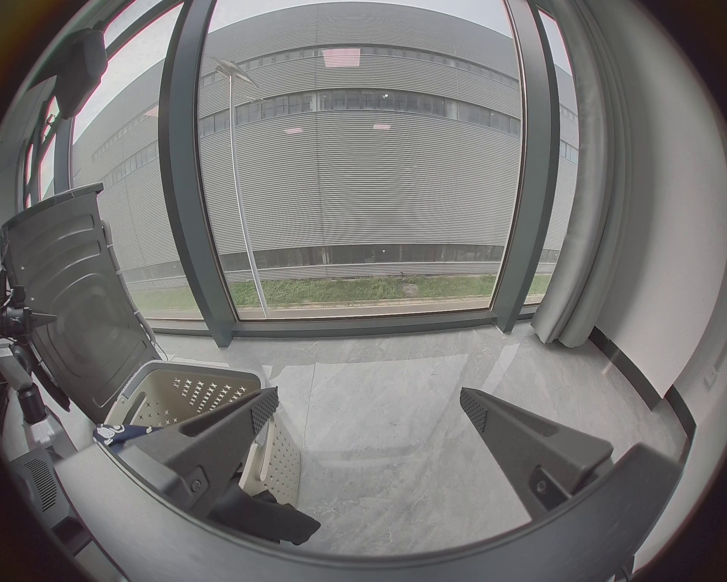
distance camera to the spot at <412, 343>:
0.907 m
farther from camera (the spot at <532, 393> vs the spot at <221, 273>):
the spot at <221, 273>
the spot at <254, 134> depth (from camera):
0.575 m
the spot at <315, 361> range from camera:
0.808 m
